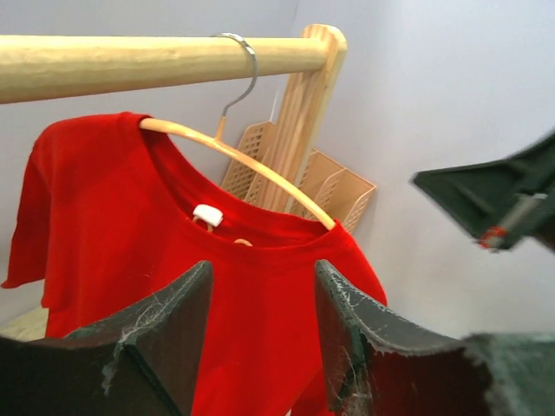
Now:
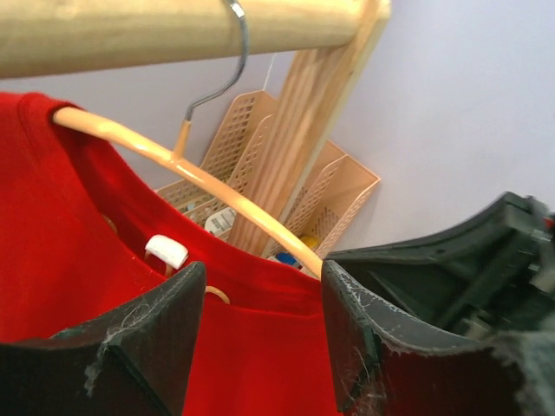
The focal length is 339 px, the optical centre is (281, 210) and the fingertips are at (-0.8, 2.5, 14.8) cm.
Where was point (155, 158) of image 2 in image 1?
[203, 142]
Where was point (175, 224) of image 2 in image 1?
[214, 194]
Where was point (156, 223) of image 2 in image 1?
[200, 195]
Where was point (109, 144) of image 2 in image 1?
[171, 141]
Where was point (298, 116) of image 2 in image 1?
[294, 122]
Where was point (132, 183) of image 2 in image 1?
[184, 167]
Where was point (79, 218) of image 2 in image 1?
[149, 194]
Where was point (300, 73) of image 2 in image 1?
[292, 91]
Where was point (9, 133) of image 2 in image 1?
[111, 138]
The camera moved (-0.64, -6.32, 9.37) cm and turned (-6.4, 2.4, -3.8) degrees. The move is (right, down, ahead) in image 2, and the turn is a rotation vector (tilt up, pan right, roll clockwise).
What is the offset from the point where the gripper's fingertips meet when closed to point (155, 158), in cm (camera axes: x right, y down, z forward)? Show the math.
Match in image 1: (203, 142)
Lens distortion: small
Without the rotation = (203, 142) rotated by (6.4, -2.4, 3.8) degrees = (191, 95)
Disparity in y = 95 - 158 = -63 px
Pixels from centre = 95 - 210 = -115 px
Depth = (focal length × move down - pixels from centre × move ahead) / disparity = (339 × (-6.32) - (-115) × 9.37) / (-63) = (-2142.48 - (-1077.55)) / (-63) = -1064.93 / (-63) = 16.9 cm
Right of the camera = (x - centre x) × depth / focal length = (155 - 281) × 16.9 / 339 = -6.3 cm
Down from the camera = (y - centre y) × depth / focal length = (158 - 210) × 16.9 / 339 = -2.6 cm
From the fingertips = (right, down, depth) - fingertips = (-6.3, -2.6, 16.9) - (-0.8, 2.5, 14.8) = (-5.5, -5.1, 2.1) cm
Between the fingers? no
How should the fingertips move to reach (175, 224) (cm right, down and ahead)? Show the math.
Match in image 1: (214, 194)
Lens distortion: small
Without the rotation = (214, 194) rotated by (6.4, -2.4, 3.8) degrees = (201, 150)
Disparity in y = 150 - 224 = -74 px
Pixels from centre = 150 - 210 = -60 px
Depth = (focal length × move down - pixels from centre × move ahead) / disparity = (339 × (-6.32) - (-60) × 9.37) / (-74) = (-2142.48 - (-562.2)) / (-74) = -1580.28 / (-74) = 21.4 cm
Right of the camera = (x - centre x) × depth / focal length = (175 - 281) × 21.4 / 339 = -6.7 cm
Down from the camera = (y - centre y) × depth / focal length = (224 - 210) × 21.4 / 339 = 0.9 cm
From the fingertips = (right, down, depth) - fingertips = (-6.7, 0.9, 21.4) - (-0.8, 2.5, 14.8) = (-5.9, -1.6, 6.6) cm
Between the fingers? no
